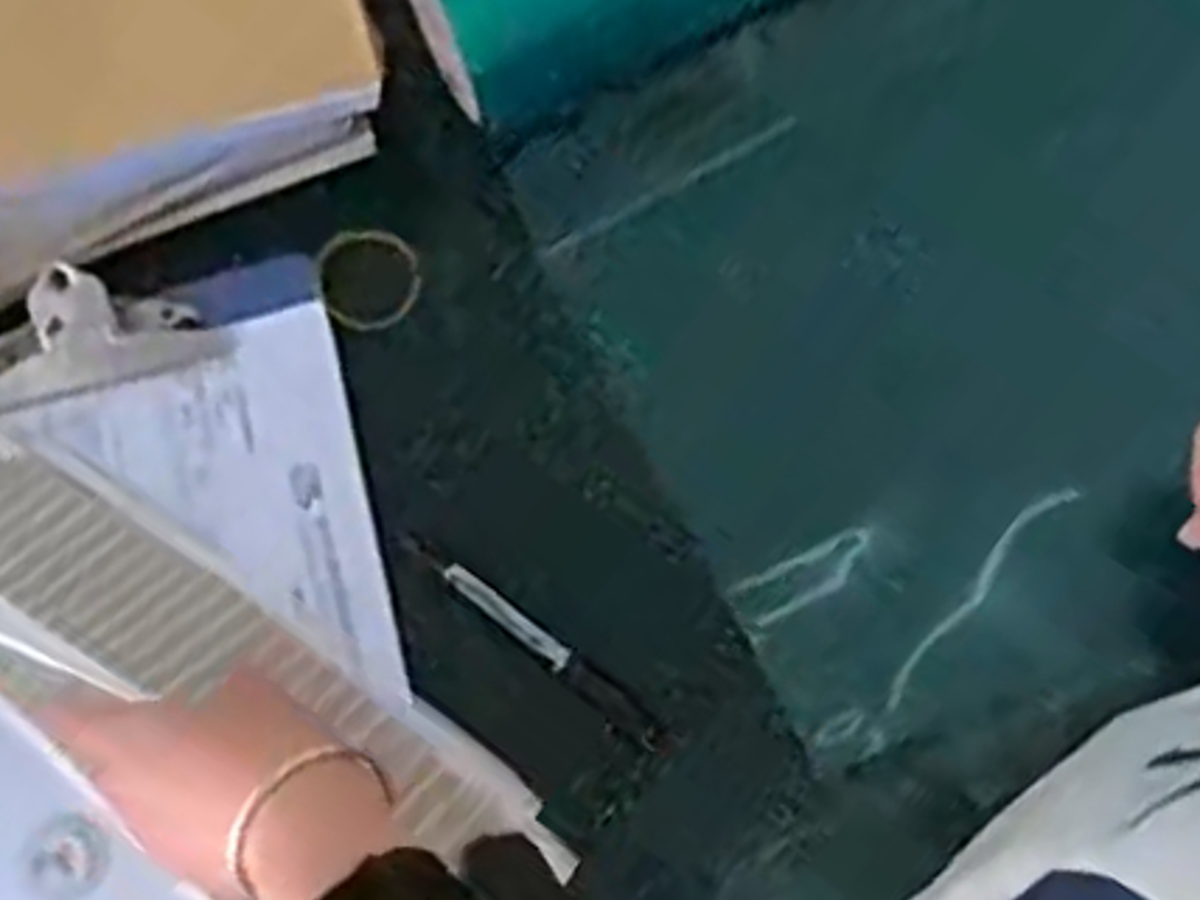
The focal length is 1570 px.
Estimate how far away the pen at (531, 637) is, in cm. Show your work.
Edge pixels: (430, 549), (662, 743)
Physical size across the line of sight ~ 12.9 cm
Size in pixels = sqrt((662 - 430)**2 + (743 - 549)**2) = 302 px
Depth = focal length * physical size / size in pixels = 1570 * 12.9 / 302 = 67.1 cm
